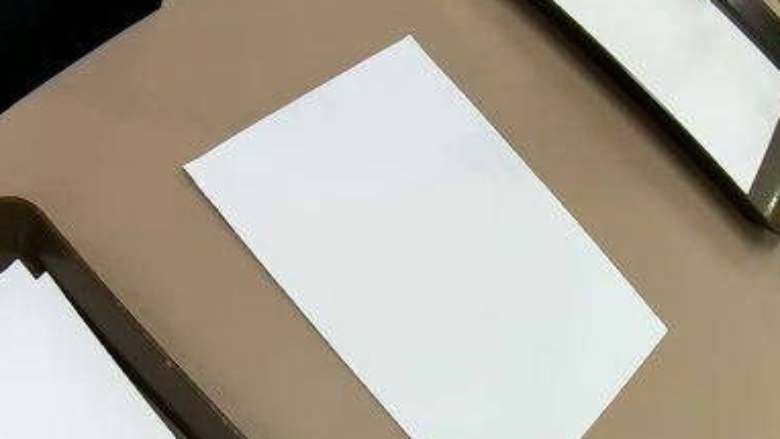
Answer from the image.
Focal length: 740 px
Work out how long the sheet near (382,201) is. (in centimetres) Around 29.4cm, longest side.
